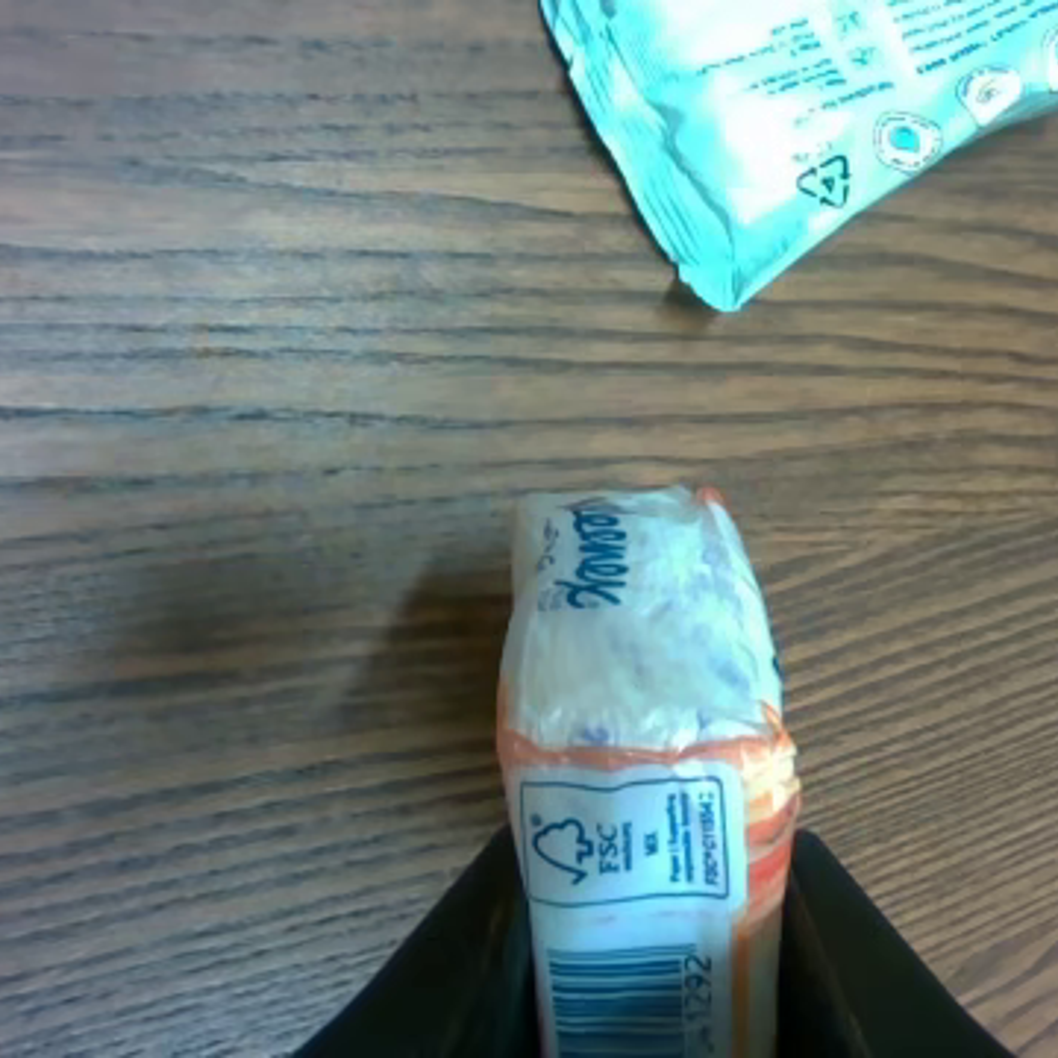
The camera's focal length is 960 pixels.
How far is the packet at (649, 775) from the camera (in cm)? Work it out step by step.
Physical size ≈ 2.3 cm
Edge pixels: (507, 782), (792, 769)
Apparent size = √((792 - 507)² + (782 - 769)²) = 285 px
Distance = focal length × physical size / apparent size = 960 × 2.3 / 285 = 7.7 cm
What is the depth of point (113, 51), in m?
0.135
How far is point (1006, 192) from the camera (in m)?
0.208
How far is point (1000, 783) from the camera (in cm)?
20.3
